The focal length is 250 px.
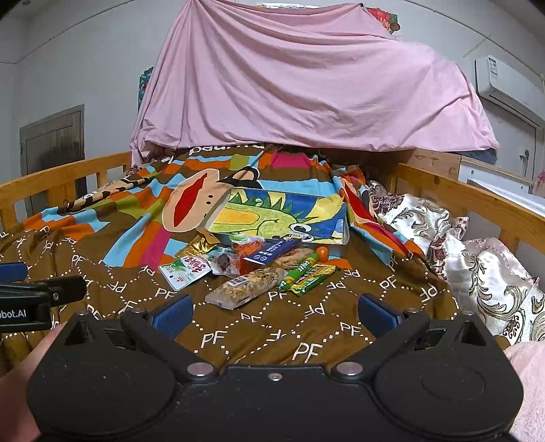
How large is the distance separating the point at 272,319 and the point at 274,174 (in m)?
0.60

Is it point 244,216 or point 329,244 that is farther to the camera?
point 244,216

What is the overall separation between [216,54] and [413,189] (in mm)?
1055

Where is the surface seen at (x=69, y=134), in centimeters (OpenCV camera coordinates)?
(-144.0, -70.1, 123.6)

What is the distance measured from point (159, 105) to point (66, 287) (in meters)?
1.14

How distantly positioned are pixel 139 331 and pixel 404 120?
1.00m

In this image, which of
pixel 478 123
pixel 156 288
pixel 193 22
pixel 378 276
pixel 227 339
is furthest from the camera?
pixel 193 22

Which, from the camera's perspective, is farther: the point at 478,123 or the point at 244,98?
the point at 244,98

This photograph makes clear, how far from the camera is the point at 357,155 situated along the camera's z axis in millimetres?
1043

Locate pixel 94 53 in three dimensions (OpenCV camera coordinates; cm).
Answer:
(-121.7, -121.7, 104.5)

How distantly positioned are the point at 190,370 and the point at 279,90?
1052 millimetres

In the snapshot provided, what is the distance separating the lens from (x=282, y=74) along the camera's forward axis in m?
0.90

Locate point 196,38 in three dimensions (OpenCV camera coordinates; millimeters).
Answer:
(-406, -1004, 971)

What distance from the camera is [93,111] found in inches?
47.28

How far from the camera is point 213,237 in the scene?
0.57m

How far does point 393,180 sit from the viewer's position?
93.6 centimetres

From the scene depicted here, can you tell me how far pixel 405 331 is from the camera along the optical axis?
0.07m

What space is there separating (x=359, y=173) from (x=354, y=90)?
32.6 cm

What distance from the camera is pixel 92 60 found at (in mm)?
1063

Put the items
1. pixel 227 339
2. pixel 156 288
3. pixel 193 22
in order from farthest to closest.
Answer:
pixel 193 22
pixel 156 288
pixel 227 339

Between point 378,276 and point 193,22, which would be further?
point 193,22

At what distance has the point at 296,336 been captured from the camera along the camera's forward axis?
29.6 cm

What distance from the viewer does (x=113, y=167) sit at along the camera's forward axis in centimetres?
84.5
